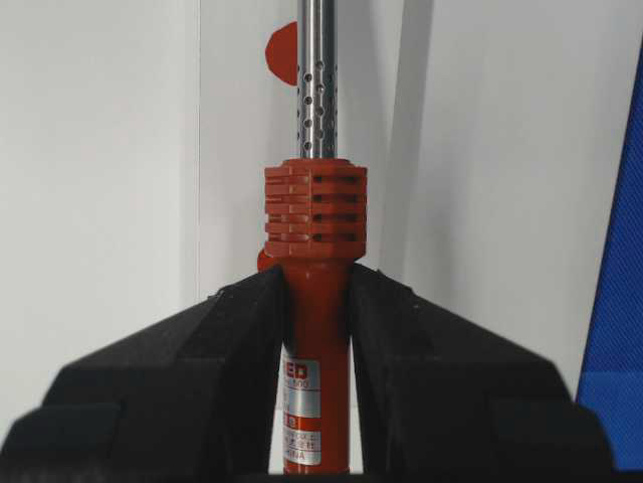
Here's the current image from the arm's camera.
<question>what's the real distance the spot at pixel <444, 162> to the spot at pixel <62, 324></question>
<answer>about 14.2 centimetres</answer>
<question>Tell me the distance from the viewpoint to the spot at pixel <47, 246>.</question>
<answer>about 21.4 centimetres</answer>
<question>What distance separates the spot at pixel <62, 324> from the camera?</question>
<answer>about 22.3 centimetres</answer>
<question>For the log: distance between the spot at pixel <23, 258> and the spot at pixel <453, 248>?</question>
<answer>about 14.6 centimetres</answer>
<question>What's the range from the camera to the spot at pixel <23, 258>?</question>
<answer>about 21.4 centimetres</answer>
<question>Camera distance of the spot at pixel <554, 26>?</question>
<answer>about 21.2 centimetres</answer>
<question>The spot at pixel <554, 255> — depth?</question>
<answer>about 23.9 centimetres</answer>
